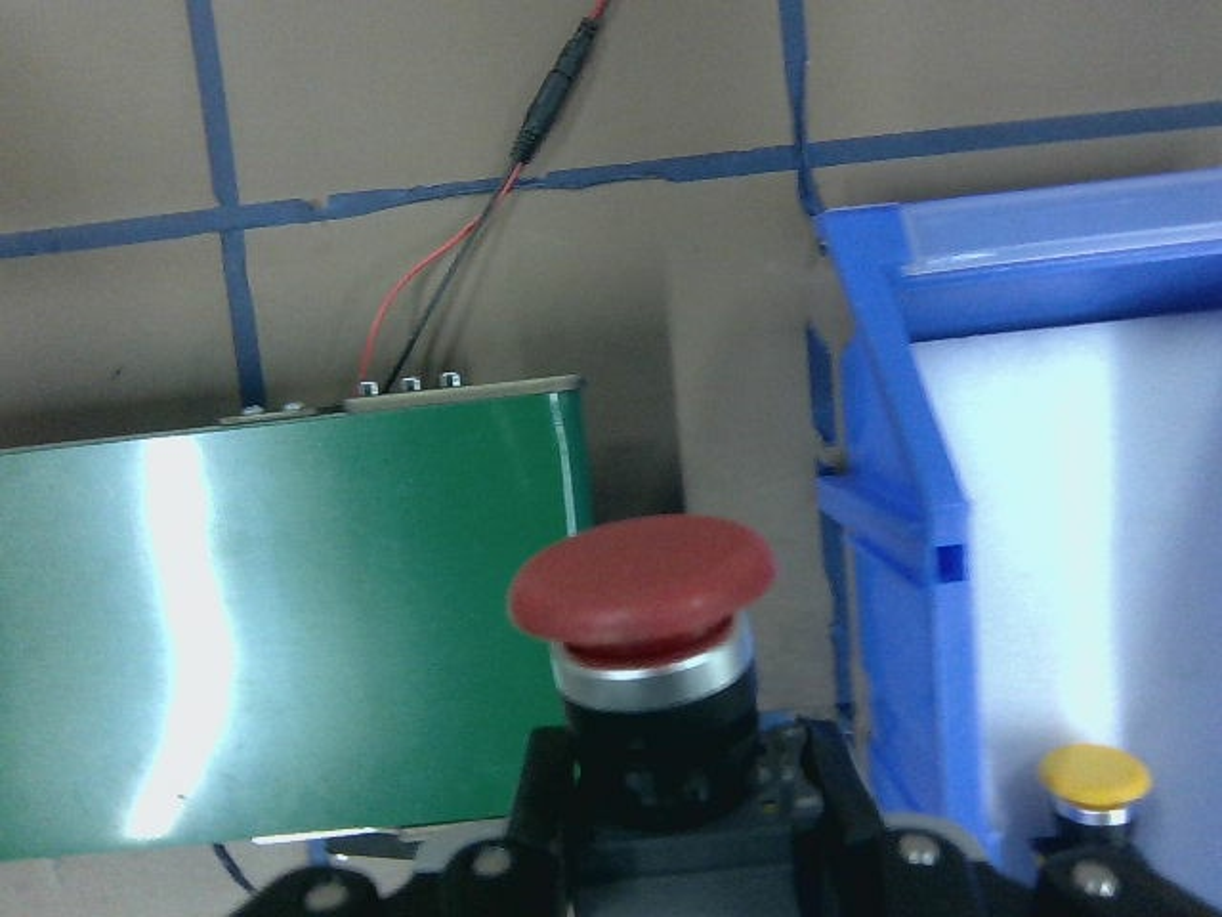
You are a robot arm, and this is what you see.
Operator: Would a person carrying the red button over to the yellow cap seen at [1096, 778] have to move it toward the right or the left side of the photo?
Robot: Right
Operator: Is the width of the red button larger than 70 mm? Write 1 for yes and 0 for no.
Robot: 0
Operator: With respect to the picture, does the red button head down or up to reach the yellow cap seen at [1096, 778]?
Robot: Down
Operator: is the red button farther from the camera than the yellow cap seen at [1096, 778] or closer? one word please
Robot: Closer
